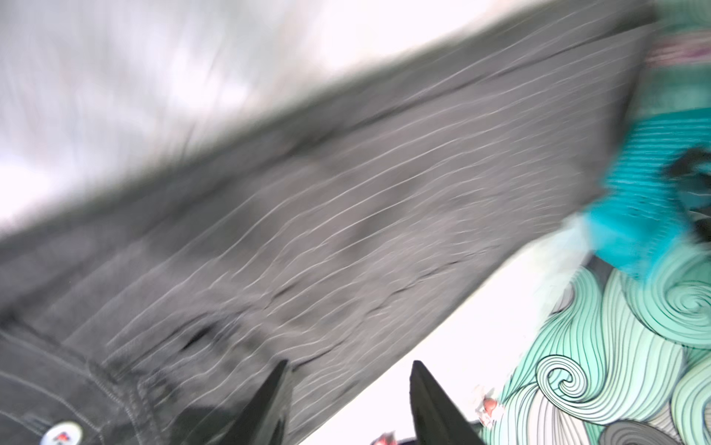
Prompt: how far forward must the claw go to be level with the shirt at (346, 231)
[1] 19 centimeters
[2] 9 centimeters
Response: 2

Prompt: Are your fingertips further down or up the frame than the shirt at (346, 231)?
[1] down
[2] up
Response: 1

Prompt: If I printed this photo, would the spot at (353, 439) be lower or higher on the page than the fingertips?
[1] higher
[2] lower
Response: 2

